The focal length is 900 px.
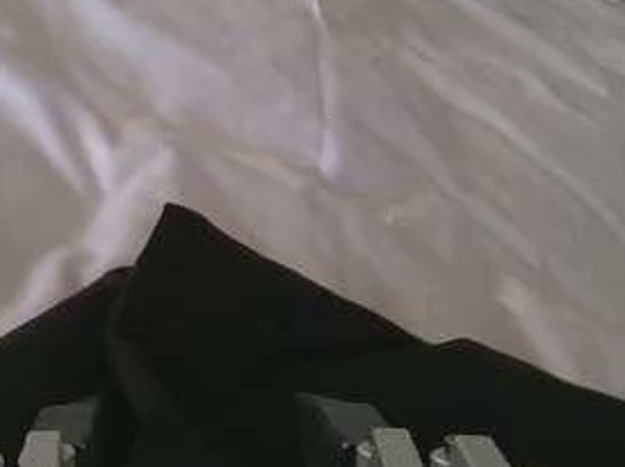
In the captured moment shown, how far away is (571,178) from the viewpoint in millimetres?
641

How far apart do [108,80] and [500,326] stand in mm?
229

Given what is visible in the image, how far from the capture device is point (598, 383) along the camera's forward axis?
16.71 inches

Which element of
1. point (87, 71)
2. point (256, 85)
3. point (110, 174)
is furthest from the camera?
point (256, 85)

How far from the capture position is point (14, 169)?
1.120 ft

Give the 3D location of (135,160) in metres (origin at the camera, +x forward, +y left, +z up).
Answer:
(0.380, 0.076, 0.031)

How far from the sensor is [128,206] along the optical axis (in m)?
0.354

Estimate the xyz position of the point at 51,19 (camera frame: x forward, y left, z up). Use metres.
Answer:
(0.490, 0.147, 0.122)

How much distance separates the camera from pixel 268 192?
406 mm

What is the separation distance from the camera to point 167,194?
36.7 cm

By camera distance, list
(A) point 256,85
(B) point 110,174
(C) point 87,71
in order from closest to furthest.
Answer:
(B) point 110,174, (C) point 87,71, (A) point 256,85

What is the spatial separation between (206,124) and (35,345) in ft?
0.813

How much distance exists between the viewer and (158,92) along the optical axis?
47.6 centimetres

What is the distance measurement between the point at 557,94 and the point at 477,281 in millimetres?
382

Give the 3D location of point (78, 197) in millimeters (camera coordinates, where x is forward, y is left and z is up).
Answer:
(350, 93, 15)

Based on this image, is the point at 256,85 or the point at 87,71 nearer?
the point at 87,71

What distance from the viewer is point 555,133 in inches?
27.45

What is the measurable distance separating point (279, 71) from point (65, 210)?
9.01 inches

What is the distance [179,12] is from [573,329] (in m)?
0.294

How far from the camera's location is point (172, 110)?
465mm

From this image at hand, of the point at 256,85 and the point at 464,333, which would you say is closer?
the point at 464,333

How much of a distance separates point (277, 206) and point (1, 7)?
0.645 feet

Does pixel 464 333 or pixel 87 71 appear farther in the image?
pixel 87 71
